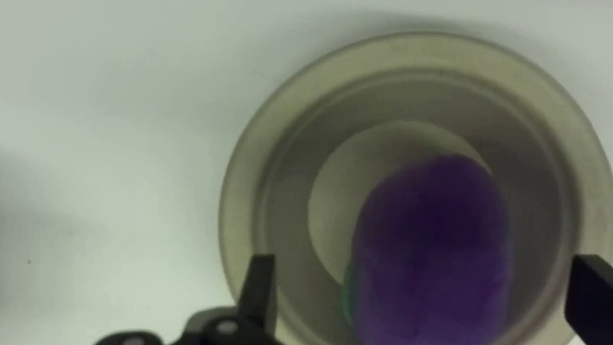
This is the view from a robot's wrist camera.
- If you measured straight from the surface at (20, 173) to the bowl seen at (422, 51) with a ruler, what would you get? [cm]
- roughly 19.3 cm
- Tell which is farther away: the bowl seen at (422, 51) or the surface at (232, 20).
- The surface at (232, 20), by depth.
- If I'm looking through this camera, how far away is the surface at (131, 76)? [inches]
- The camera is 9.9 in from the surface at (131, 76).
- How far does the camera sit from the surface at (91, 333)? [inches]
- 10.6 in.
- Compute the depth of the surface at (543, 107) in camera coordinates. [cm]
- 20.5 cm, roughly.
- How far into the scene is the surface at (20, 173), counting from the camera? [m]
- Looks like 0.260 m.
